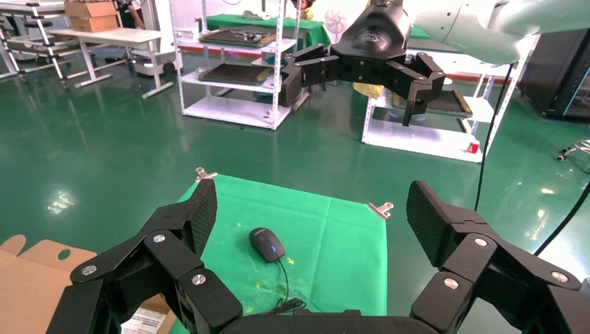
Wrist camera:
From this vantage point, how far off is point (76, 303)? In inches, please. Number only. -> 3.1
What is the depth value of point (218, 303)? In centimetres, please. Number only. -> 7.8
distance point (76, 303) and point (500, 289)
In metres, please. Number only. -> 0.128
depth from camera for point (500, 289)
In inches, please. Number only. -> 4.0
